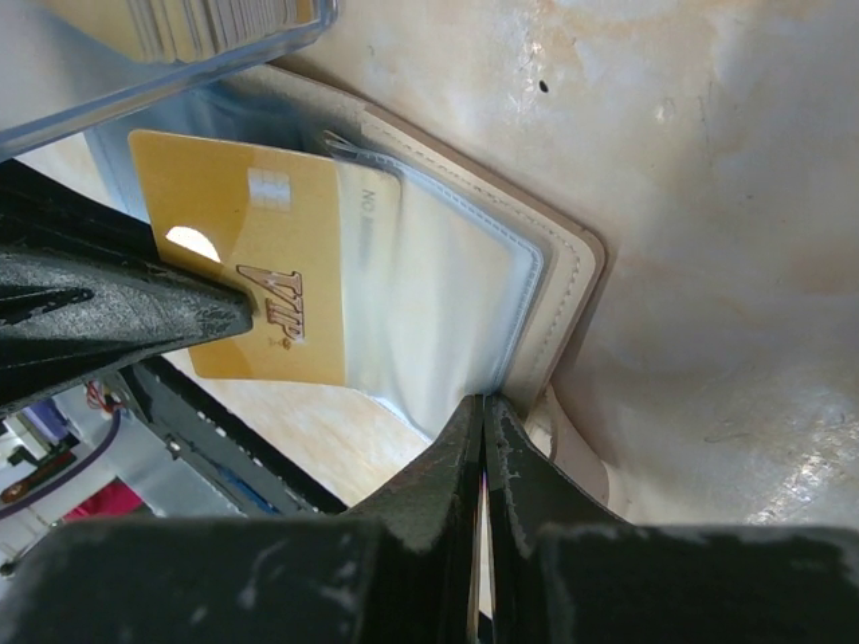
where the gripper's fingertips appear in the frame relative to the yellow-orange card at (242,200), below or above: below
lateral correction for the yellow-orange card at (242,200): left
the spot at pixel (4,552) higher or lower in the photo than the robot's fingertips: lower
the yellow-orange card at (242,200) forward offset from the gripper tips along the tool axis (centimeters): 2.2
